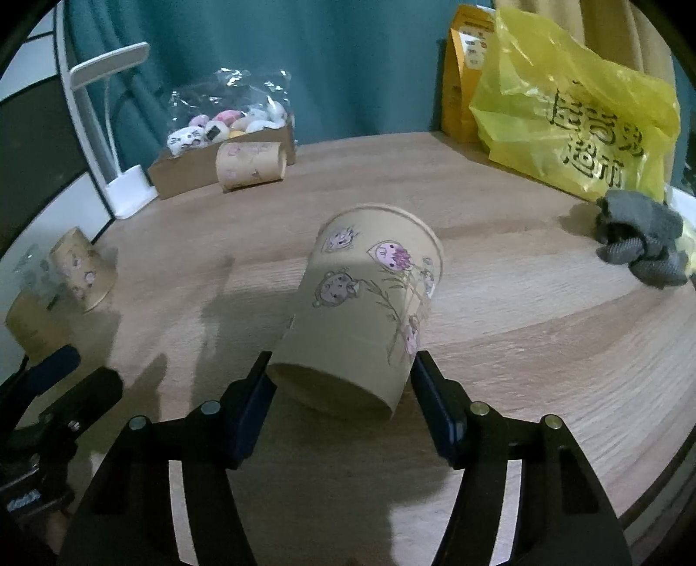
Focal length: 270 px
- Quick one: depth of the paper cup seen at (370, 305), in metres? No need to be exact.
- 0.09 m
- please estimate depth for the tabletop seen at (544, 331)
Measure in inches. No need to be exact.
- 5 in
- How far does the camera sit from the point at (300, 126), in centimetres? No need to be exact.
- 44 cm
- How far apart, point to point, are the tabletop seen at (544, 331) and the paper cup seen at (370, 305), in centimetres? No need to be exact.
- 13 cm
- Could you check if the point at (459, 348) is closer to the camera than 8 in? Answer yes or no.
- yes
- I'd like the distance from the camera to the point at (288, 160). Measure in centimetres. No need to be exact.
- 37 cm
